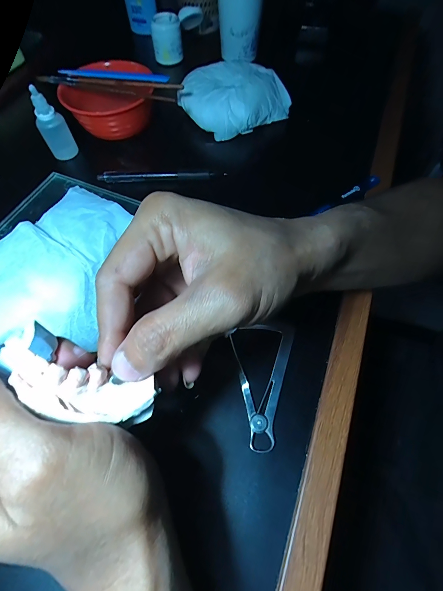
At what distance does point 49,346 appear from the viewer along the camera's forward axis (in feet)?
0.484

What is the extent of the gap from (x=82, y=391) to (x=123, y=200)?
247 mm

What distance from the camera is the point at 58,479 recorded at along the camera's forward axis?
0.329 feet

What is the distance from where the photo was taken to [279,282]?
0.136 m

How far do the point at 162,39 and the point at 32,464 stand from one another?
54.4 centimetres

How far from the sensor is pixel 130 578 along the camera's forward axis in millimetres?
114

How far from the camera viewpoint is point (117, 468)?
113mm

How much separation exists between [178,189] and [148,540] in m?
0.318

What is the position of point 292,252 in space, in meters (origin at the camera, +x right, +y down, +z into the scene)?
(0.034, -0.021, 0.145)

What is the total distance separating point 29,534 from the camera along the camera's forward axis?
0.099 meters

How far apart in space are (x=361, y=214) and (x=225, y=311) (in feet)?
0.400

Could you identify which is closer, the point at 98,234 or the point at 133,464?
the point at 133,464

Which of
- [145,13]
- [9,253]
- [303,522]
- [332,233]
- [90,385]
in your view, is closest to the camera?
[90,385]

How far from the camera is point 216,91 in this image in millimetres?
358

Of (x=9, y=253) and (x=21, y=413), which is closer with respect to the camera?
(x=21, y=413)

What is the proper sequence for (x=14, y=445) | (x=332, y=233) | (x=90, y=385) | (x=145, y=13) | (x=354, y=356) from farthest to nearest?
(x=145, y=13) → (x=354, y=356) → (x=332, y=233) → (x=90, y=385) → (x=14, y=445)

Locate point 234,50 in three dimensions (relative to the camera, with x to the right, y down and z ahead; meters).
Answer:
(0.019, -0.366, 0.444)

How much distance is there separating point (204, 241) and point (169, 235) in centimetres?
1.9

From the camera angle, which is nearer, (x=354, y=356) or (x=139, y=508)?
(x=139, y=508)

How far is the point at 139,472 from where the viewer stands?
119 millimetres

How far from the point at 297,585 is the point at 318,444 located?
7.8 centimetres

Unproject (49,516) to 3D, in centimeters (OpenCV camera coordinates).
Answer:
(-5.8, 7.5, 10.1)

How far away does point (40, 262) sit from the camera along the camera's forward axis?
0.858 ft
